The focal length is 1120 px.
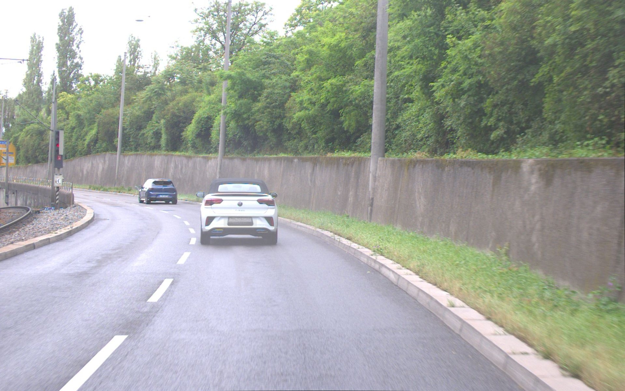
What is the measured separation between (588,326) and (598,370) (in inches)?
64.2

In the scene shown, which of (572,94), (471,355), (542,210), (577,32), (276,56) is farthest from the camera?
(276,56)

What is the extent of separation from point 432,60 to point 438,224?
22.0ft

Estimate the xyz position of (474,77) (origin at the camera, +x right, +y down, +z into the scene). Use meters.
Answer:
(3.51, -2.42, 23.87)

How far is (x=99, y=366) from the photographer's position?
29.2 feet

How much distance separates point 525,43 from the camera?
19.5m

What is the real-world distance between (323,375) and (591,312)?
3092 millimetres

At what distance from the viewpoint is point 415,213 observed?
81.6 ft

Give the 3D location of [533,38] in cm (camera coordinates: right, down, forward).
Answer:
(391, -266, 1955)

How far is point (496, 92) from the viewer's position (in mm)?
23651

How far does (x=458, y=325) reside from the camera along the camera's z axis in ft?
36.5

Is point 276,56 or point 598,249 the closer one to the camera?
point 598,249

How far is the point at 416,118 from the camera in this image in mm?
34077

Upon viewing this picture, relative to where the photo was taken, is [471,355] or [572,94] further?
[572,94]

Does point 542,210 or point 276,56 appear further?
point 276,56

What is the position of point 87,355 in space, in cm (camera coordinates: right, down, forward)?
(-190, 138, 948)

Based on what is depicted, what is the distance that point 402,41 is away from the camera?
106ft

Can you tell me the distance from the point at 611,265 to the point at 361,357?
341cm

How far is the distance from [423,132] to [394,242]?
44.7 ft

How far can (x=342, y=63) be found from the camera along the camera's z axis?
4464 cm

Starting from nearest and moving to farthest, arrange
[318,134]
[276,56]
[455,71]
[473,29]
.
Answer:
[473,29]
[455,71]
[318,134]
[276,56]

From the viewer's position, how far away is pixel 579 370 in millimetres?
7602

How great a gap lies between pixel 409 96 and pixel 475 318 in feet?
75.7
